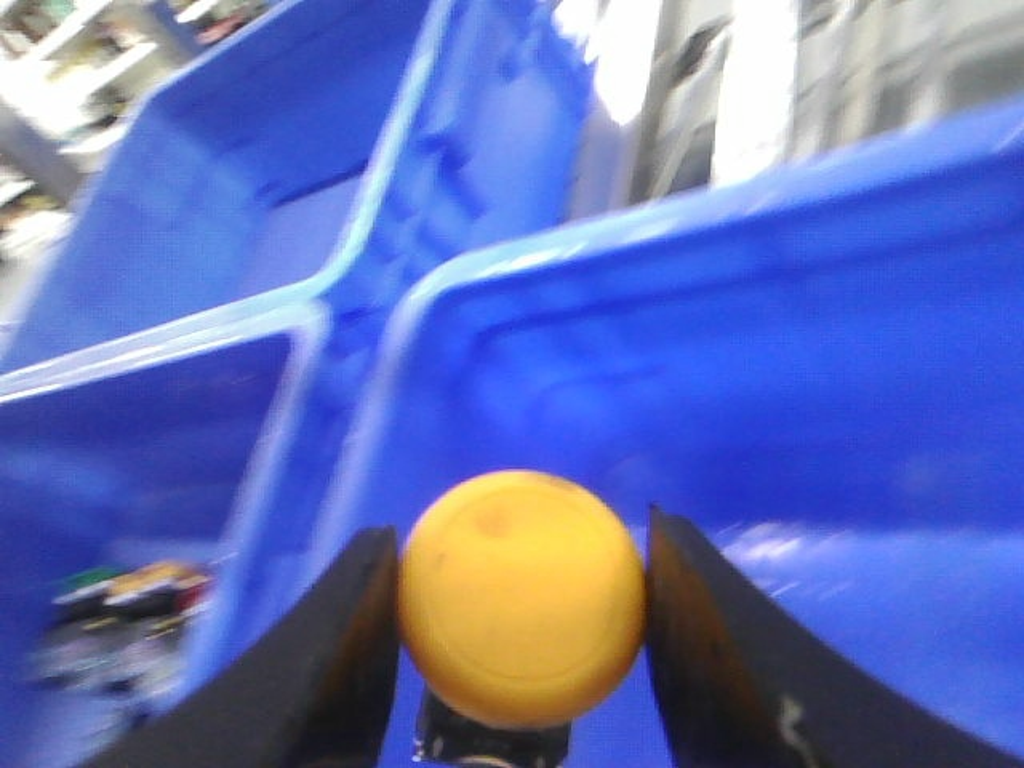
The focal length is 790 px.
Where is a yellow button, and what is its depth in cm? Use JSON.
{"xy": [520, 583], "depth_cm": 11.0}
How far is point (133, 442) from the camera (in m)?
0.56
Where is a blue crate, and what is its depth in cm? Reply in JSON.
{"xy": [357, 143], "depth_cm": 72.7}
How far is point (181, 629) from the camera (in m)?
0.52
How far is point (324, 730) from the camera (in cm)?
7.6
